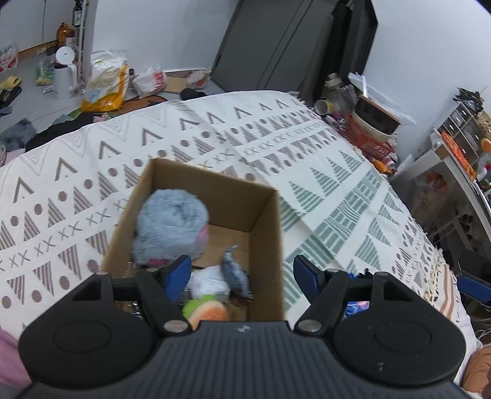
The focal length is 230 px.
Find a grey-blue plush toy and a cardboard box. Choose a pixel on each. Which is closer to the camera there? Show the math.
Grey-blue plush toy: pixel (236, 277), depth ≈ 22.4 cm
Cardboard box: pixel (242, 209), depth ≈ 28.4 cm
Compare the depths: 22.4 < 28.4
Closer: grey-blue plush toy
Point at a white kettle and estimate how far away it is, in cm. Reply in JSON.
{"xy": [65, 89], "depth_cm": 84.1}
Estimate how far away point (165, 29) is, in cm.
95.4
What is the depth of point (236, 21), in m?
1.17
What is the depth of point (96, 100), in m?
0.87
